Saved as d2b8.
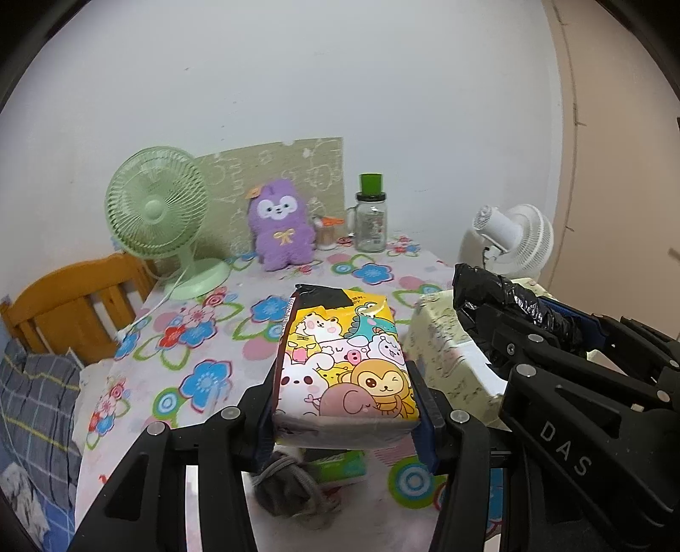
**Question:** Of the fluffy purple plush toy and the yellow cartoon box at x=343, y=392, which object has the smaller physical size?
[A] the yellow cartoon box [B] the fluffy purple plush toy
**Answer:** [A]

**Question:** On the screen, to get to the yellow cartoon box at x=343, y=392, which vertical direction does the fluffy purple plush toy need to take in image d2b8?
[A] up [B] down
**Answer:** [B]

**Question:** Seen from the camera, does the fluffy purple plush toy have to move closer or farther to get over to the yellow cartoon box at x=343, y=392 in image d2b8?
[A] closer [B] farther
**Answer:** [A]

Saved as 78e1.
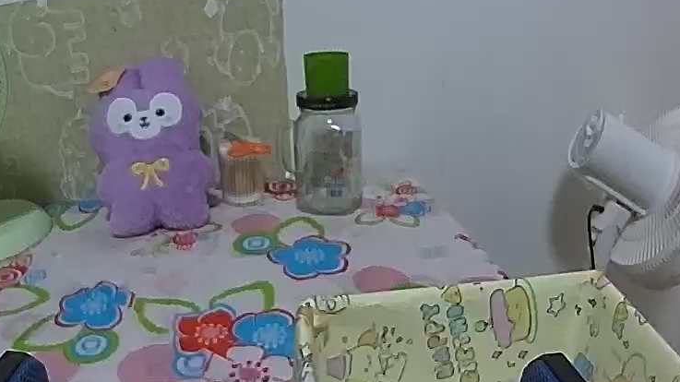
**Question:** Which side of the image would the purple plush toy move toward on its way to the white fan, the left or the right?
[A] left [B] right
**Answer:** [B]

